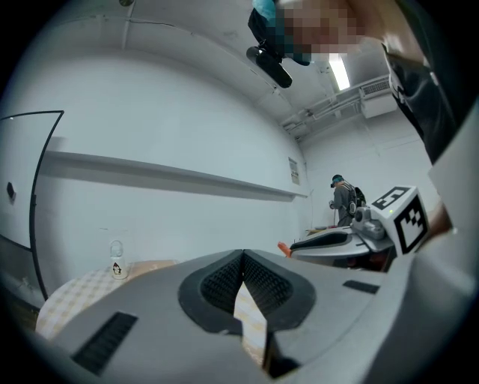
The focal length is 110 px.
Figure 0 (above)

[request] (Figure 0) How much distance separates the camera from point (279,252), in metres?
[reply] 1.53
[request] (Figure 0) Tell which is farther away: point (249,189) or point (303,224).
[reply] point (303,224)
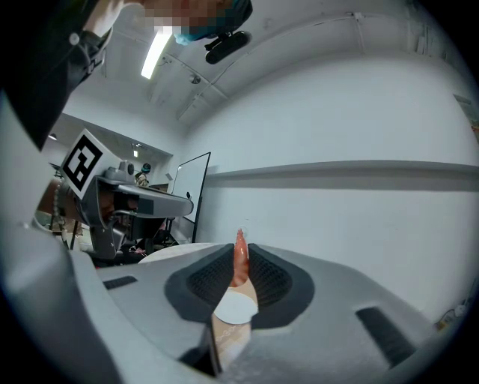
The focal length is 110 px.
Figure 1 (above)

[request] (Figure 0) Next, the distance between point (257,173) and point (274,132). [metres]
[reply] 1.04
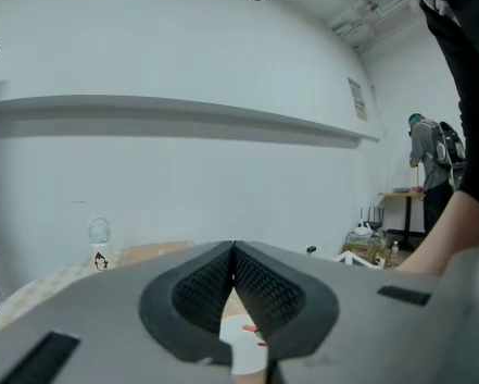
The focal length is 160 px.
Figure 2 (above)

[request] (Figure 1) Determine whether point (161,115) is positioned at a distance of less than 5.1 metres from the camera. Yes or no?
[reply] yes
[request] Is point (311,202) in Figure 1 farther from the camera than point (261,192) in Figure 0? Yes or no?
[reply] no
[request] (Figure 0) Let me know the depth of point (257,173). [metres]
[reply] 1.31
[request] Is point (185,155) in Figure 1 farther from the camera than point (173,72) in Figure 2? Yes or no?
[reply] yes
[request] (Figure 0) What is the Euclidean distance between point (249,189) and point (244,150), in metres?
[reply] 0.46
